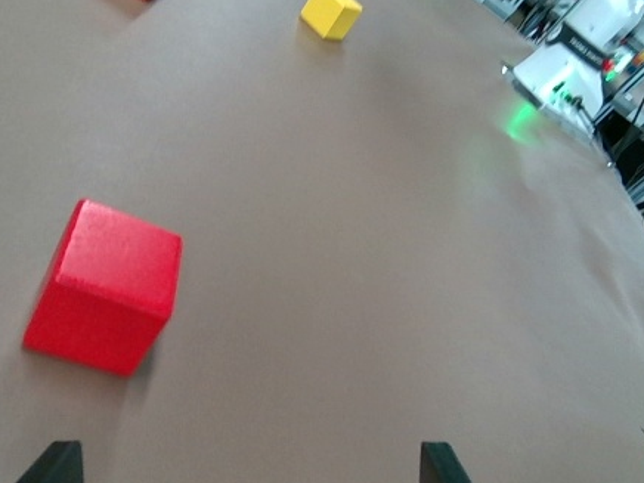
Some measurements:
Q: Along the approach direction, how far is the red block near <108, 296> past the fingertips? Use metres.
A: 0.064
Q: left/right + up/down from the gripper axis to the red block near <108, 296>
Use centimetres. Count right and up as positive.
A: (-6.1, 3.5)
